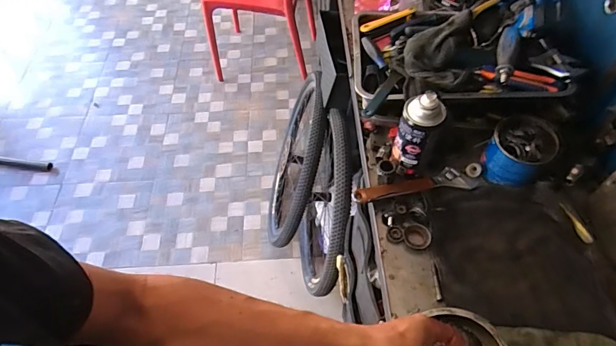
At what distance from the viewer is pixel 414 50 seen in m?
0.70

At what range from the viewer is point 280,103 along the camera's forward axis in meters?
2.01

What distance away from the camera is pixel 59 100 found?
1969 mm

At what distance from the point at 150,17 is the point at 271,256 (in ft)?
5.52

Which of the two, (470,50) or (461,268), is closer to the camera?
(461,268)

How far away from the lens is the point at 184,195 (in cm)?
170.9

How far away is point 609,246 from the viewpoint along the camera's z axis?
1.970ft

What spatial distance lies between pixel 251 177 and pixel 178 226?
0.37m

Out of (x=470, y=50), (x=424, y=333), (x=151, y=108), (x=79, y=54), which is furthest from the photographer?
(x=79, y=54)

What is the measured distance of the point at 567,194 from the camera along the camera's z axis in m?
0.70

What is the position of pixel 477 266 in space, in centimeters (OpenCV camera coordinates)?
(27.1, 15.0, 60.9)

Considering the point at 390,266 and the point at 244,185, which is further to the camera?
the point at 244,185

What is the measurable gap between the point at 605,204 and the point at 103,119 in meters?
2.00

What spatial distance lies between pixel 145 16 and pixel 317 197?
176.2 cm

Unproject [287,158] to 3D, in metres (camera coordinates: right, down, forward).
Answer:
(-0.073, -0.051, 1.420)

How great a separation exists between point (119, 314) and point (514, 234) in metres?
0.59

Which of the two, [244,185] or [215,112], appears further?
[215,112]

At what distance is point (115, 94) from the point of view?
6.687 feet

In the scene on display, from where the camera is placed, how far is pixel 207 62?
220.1 centimetres

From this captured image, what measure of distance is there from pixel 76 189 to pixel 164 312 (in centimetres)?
161.1

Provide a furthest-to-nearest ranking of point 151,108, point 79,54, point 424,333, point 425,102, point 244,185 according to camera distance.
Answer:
point 79,54, point 151,108, point 244,185, point 425,102, point 424,333

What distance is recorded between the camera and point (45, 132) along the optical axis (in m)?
1.88

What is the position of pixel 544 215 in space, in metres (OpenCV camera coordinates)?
(0.402, 0.072, 0.648)
